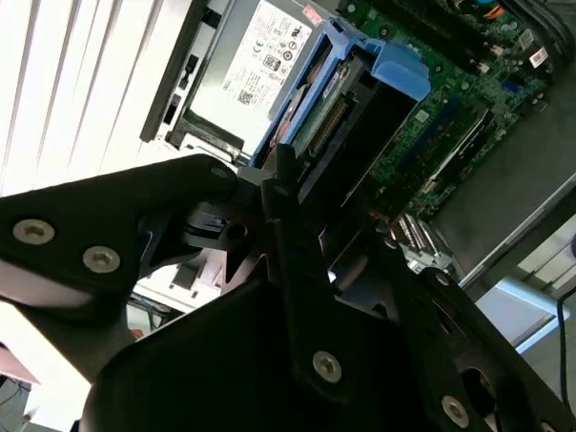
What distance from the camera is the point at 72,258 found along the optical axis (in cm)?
6.6

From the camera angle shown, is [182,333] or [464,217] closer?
[182,333]

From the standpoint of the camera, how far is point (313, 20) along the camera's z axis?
0.270 metres

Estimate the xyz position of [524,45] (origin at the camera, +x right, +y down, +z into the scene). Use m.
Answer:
(0.220, -0.159, 0.345)

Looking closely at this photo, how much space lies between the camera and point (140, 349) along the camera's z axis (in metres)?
0.062

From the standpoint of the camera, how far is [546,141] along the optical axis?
1.269 feet

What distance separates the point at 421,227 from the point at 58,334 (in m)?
0.472

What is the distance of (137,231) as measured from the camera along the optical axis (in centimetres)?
8.4

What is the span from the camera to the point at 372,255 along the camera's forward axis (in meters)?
0.117

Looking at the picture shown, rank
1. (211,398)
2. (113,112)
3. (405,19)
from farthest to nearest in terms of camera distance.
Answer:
(113,112) → (405,19) → (211,398)

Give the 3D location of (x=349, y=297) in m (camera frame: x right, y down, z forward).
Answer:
(0.020, 0.026, 0.121)

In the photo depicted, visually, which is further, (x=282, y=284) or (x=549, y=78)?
(x=549, y=78)

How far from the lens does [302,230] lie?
10.0 cm

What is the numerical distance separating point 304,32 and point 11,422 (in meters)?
2.709

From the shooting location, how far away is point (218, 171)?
111mm

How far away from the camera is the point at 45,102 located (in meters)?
0.466

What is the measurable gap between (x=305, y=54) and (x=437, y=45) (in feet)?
0.653

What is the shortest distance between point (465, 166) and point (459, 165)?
10 millimetres

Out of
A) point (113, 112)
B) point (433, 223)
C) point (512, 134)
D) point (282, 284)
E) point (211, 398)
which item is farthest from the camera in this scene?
point (433, 223)

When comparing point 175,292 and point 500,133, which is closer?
point 500,133

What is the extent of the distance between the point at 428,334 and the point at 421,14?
395 mm

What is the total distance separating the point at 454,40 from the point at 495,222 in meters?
0.198

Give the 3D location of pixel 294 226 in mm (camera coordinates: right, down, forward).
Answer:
(2, 3, 100)
